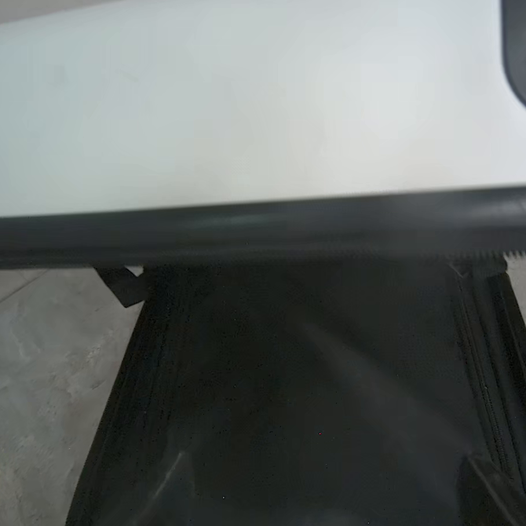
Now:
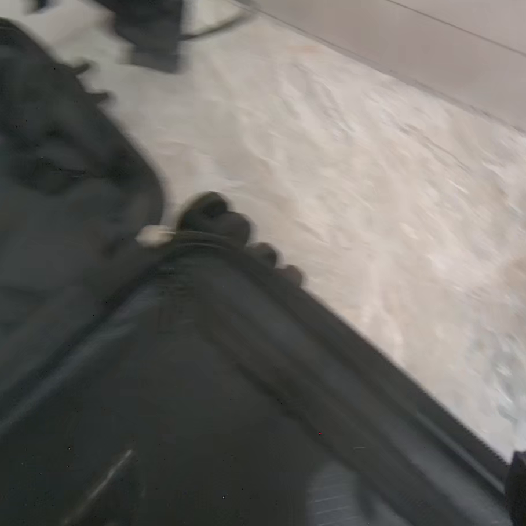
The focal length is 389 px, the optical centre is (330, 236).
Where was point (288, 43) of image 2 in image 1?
hidden
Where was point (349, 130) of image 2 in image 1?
hidden
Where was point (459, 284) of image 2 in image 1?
out of view
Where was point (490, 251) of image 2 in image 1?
out of view
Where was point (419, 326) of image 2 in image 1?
out of view
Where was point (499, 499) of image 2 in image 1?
on the gripper
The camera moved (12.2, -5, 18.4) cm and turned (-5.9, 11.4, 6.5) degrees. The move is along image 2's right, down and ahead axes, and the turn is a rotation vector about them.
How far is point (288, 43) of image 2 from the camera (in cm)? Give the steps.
Same point in image 1: hidden, so can't triangulate
Depth: about 53.0 cm
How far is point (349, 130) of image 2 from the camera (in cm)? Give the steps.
Same point in image 1: hidden, so can't triangulate
Depth: about 45.4 cm
